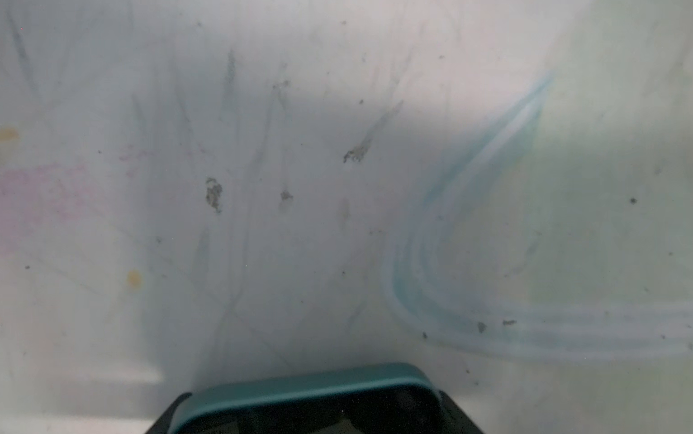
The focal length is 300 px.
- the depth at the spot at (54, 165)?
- 76 mm
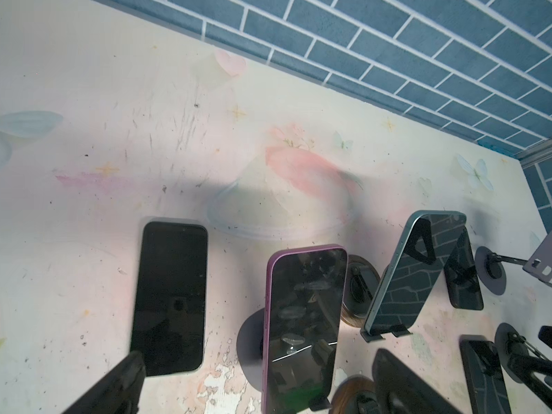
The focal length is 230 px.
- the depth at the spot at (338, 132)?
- 450 mm
